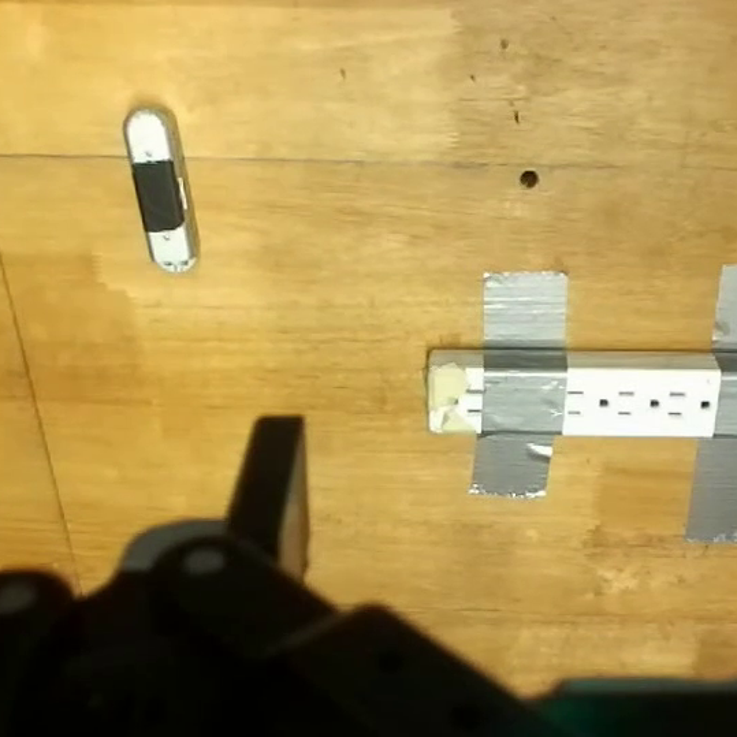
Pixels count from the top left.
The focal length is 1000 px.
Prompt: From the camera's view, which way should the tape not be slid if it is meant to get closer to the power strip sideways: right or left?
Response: left

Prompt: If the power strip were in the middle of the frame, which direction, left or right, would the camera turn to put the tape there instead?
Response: left

